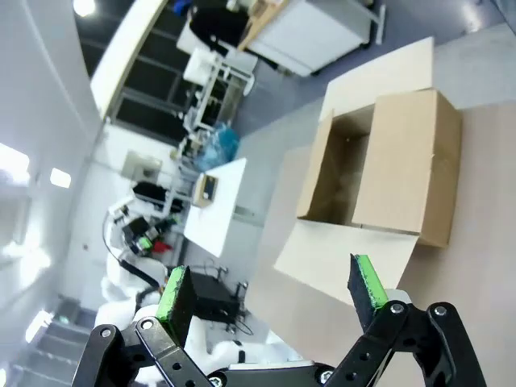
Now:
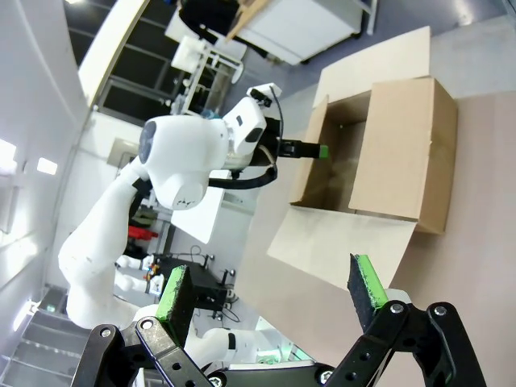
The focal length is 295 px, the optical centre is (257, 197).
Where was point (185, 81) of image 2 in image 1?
[197, 94]
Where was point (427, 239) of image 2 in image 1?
[431, 252]
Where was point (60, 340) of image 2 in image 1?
[74, 351]
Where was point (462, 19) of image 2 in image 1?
[469, 26]
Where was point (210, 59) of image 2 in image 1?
[221, 71]
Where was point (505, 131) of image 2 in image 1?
[509, 141]
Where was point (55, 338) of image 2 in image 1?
[68, 349]
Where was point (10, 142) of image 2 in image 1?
[24, 153]
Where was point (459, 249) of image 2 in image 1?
[464, 262]
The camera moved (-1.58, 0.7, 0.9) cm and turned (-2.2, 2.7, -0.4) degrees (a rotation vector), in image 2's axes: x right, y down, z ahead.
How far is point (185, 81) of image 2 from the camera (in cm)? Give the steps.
Same point in image 1: (197, 94)
Lens distortion: too large to triangulate
Estimated depth ≈ 448.2 cm
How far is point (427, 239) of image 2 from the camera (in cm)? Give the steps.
Same point in image 1: (431, 252)
Lens distortion: too large to triangulate
Estimated depth ≈ 45.7 cm
